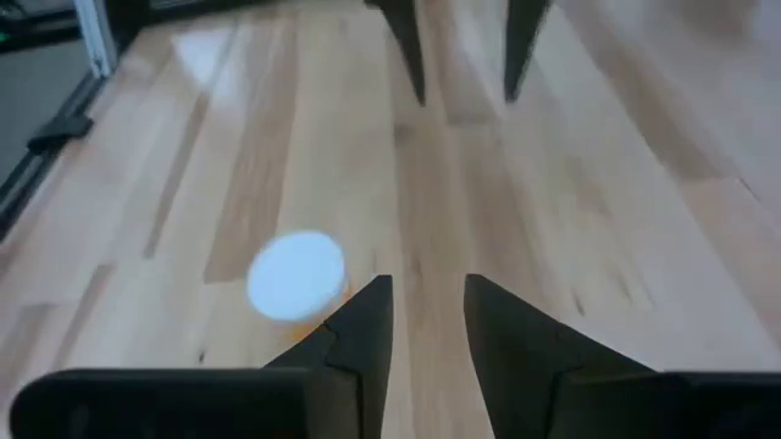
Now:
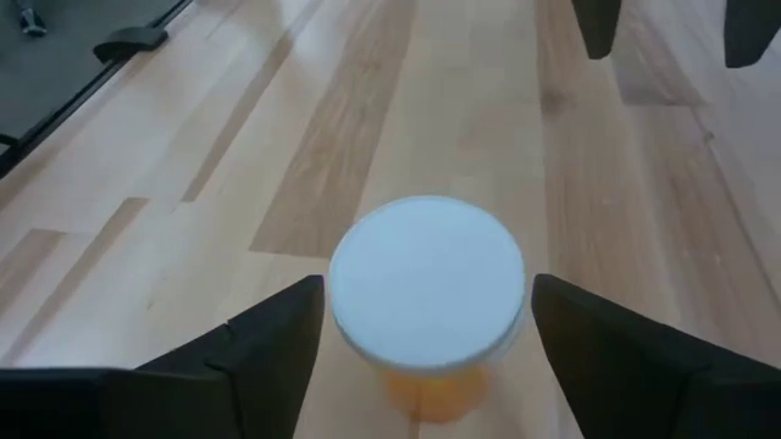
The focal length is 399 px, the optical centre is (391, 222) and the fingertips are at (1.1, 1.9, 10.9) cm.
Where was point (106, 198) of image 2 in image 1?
[80, 269]
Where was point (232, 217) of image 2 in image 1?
[185, 263]
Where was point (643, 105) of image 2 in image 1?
[460, 126]
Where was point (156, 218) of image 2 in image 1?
[127, 276]
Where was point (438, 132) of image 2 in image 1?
[324, 171]
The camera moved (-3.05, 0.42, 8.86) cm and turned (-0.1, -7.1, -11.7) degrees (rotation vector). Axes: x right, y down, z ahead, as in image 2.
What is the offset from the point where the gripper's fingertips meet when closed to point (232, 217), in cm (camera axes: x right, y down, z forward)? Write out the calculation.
In image 1: (185, 263)
Lens distortion: small
With the camera's turn undone = (185, 263) rotated by (0.1, 7.1, 11.7) degrees = (240, 225)
Parallax in x = 240 - 232 = 8 px, too small to triangulate
Depth by eye ≈ 19.9 cm
Right of the camera = (x - centre x) * depth / focal length = (232 - 391) * 19.9 / 399 = -7.9 cm
Down from the camera = (y - centre y) * depth / focal length = (217 - 222) * 19.9 / 399 = -0.2 cm
From the fingertips = (right, down, depth) - fingertips = (-7.9, -0.2, 19.9) - (1.1, 1.9, 10.9) = (-9.0, -2.1, 9.0) cm
Between the fingers? no
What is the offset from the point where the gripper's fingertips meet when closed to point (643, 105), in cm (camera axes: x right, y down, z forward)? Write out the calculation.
In image 1: (460, 126)
Lens distortion: small
With the camera's turn undone = (460, 126) rotated by (0.1, 7.1, 11.7) degrees = (531, 144)
Parallax in x = 531 - 643 = -112 px
Pixels from centre = 531 - 391 = 140 px
Depth = (focal length * move right - pixels from centre * move ahead) / parallax = (399 * (-3.05) - 140 * 8.86) / (-112) = (-1216.95 - 1240.4) / (-112) = -2457.35 / (-112) = 21.9 cm
Right of the camera ≈ 14.0 cm
Down from the camera ≈ -6.5 cm
From the fingertips = (right, down, depth) - fingertips = (14.0, -6.5, 21.9) - (1.1, 1.9, 10.9) = (12.9, -8.4, 11.0) cm
Between the fingers? no
